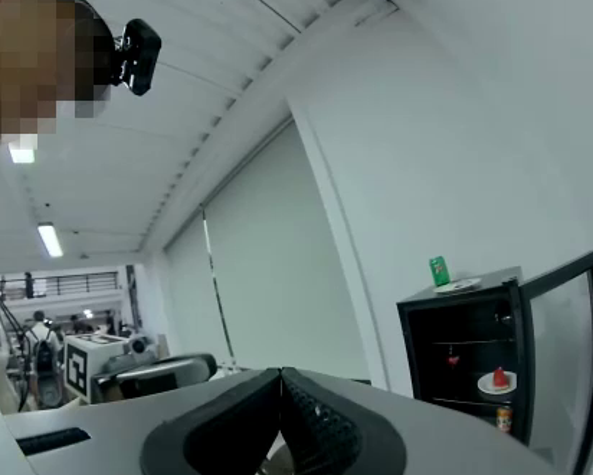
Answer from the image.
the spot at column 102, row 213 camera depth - 2.45 meters.
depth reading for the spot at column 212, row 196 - 2.51 meters.
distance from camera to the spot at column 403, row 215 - 1.03 meters.
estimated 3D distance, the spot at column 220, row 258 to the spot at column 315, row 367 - 1.54 meters.
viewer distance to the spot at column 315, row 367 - 1.48 meters.
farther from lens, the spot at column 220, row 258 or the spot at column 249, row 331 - The spot at column 220, row 258.
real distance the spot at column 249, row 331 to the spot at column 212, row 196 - 1.62 meters.
